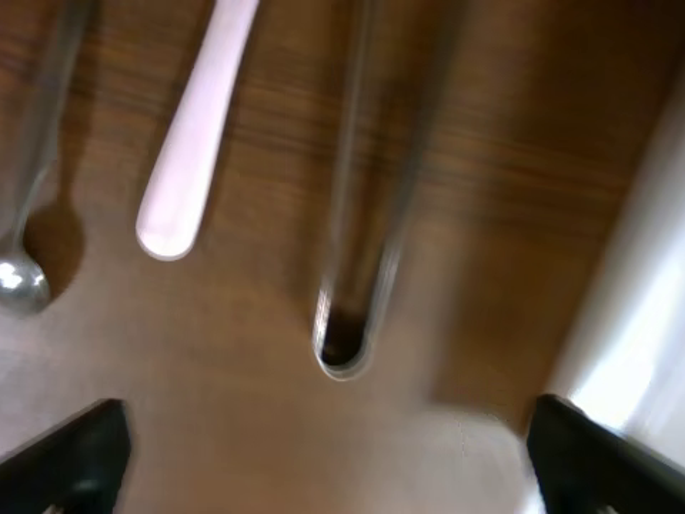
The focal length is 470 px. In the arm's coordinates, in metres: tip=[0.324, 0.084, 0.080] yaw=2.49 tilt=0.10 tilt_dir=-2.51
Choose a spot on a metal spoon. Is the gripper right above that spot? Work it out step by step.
Metal spoon: pixel (9, 271)
Where the gripper would land: (323, 257)
Gap right in the picture ≈ -0.122 m
Gap up in the picture ≈ -0.005 m
Picture right, in the arm's axes = (cos(yaw), sin(yaw)) = (cos(2.49), sin(2.49)) = (-0.795, 0.606)
Picture up, in the arm's axes = (-sin(yaw), cos(yaw)) = (-0.606, -0.795)
Move = gap right × picture right + gap up × picture up = -0.122 × (-0.795, 0.606) + (-0.005) × (-0.606, -0.795) = (0.100, -0.070) m
New position = tip + move = (0.324, 0.084) + (0.100, -0.070) = (0.424, 0.014) m
Length of the move = √(0.100² + (-0.070)²) = 0.122 m
Lined up (within 0.02 m)? 0.122 ≥ 0.02, so no
